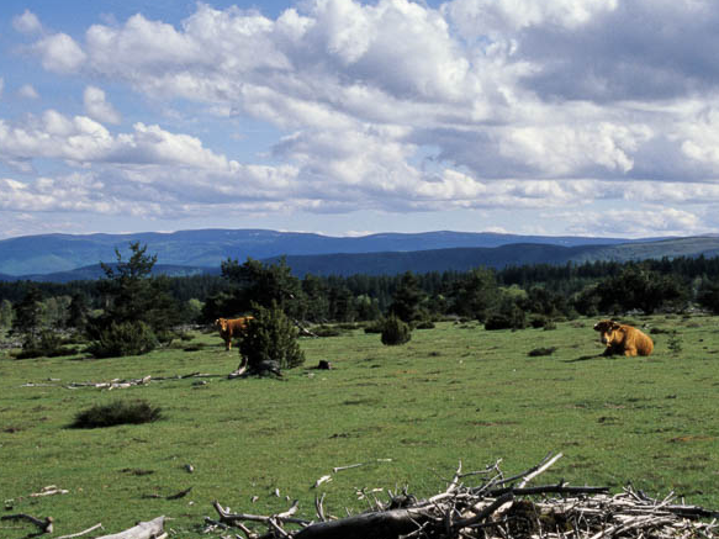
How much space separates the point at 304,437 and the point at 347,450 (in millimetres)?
2619

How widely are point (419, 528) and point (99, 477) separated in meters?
11.7

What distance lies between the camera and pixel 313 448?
18674mm

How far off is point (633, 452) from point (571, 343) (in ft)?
93.2

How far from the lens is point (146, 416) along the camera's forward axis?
24.6m

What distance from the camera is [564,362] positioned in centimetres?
3499

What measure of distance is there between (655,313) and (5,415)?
68.4 meters

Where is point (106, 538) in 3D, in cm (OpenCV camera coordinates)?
(-405, 434, 1107)

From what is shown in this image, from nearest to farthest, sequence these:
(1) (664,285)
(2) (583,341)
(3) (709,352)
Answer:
(3) (709,352)
(2) (583,341)
(1) (664,285)

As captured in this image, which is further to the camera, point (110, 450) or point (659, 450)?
point (110, 450)

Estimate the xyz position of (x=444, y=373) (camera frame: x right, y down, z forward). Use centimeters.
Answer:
(424, 518, 3340)

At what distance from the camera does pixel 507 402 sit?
24.1m

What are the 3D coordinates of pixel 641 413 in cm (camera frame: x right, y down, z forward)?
(885, 453, 2058)

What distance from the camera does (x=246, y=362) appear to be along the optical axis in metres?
36.1

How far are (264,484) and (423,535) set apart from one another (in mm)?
7757

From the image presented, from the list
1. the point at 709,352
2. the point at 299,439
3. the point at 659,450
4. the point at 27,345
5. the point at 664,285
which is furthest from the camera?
the point at 664,285

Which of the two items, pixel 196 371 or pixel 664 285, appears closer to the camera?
pixel 196 371

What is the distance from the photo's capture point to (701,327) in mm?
49203

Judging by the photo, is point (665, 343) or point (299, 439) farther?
point (665, 343)

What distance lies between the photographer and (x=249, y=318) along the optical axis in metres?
37.8

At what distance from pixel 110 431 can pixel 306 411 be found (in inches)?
259

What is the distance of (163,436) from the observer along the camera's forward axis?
866 inches

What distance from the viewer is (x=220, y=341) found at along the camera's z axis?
63.0m
